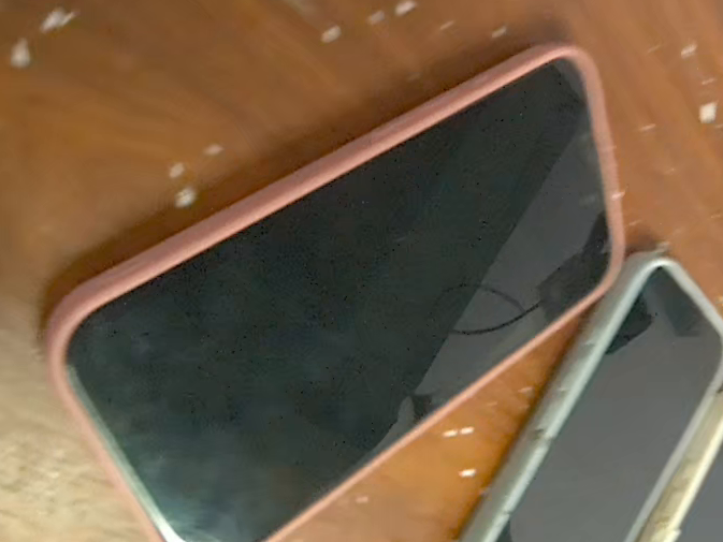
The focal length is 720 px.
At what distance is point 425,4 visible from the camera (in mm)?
168

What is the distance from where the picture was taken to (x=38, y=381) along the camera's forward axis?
0.151m

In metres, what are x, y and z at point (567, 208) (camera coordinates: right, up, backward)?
(0.062, 0.017, -0.207)

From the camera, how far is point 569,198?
0.206 m

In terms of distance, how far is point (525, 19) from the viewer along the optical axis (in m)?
0.185

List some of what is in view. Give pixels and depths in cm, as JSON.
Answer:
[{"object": "dusty-pink case", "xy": [334, 308], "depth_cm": 17.5}]

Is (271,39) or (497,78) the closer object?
(271,39)

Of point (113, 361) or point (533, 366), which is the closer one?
point (113, 361)

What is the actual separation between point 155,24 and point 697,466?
25.1cm

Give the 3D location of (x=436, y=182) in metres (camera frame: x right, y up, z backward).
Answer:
(0.020, 0.021, -0.179)

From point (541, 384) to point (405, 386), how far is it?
6.3 centimetres

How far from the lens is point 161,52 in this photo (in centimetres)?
14.2

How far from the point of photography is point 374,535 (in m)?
0.213

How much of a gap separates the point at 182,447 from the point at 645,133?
0.532ft

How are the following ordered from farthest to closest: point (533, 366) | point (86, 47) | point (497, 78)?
1. point (533, 366)
2. point (497, 78)
3. point (86, 47)

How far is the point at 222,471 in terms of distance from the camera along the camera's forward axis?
173mm

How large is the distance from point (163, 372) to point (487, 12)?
0.363ft

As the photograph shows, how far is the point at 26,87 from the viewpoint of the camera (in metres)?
0.134
